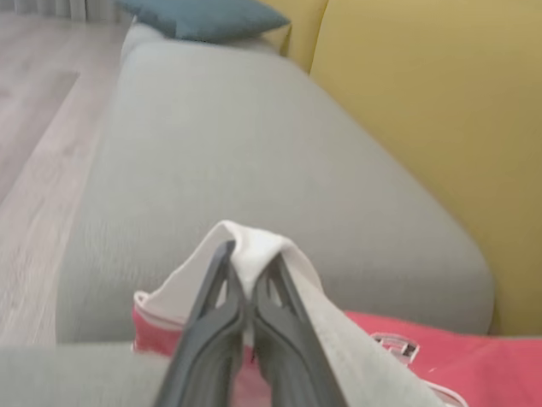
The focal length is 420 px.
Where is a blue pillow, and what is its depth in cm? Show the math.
Pixel: (209, 14)
Edge pixels: (131, 13), (279, 13)
Size in pixels = 279 - 131 = 148 px
Actual size: about 53.5 cm
Distance from the camera = focal length * actual size / size in pixels = 420 * 53.5 / 148 = 151.8 cm
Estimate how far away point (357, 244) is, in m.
0.523
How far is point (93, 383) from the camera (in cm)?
29.2
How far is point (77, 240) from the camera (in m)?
0.494
